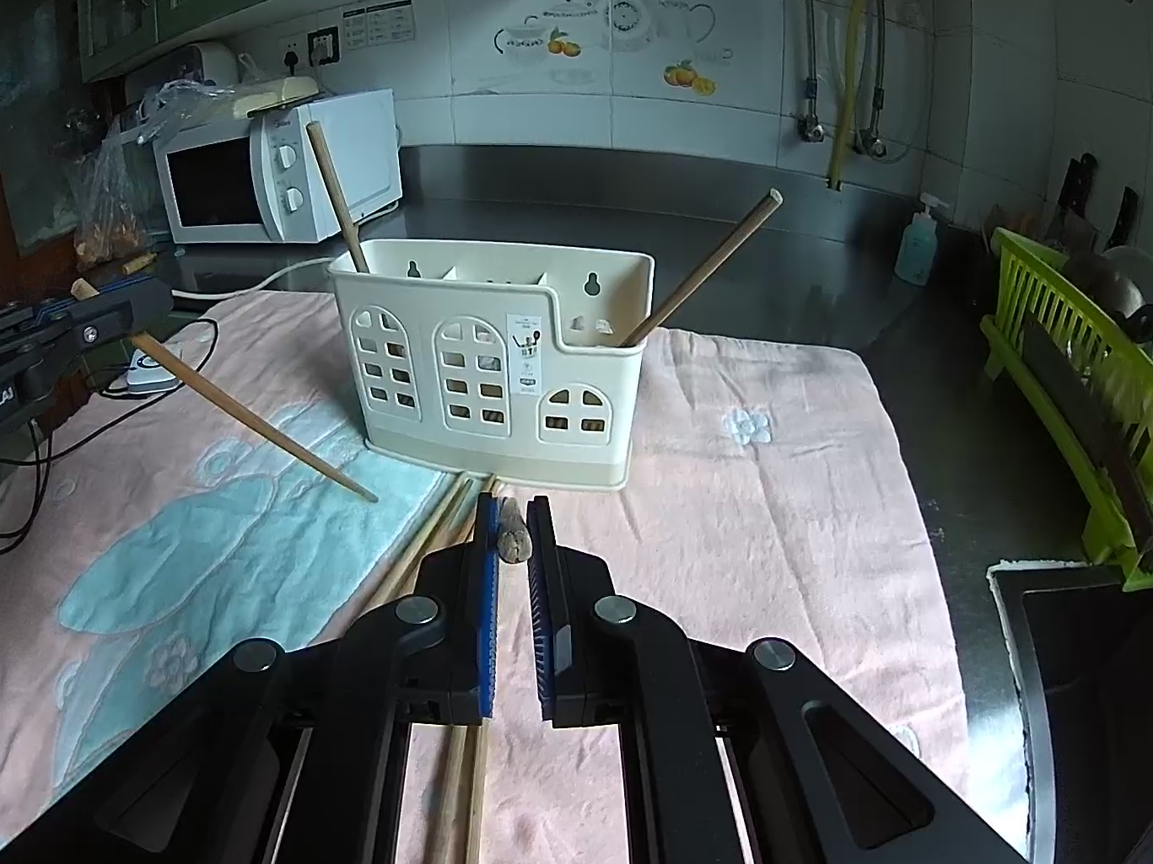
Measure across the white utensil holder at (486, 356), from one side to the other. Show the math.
Actual size ≈ 15.3 cm
Opposite edges: (476, 472), (493, 243)
Size in pixels = sqrt((493 - 476)^2 + (472 - 243)^2) = 230 px
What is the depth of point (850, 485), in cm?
31.8
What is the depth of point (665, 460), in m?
0.36
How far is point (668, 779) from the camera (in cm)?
4.5
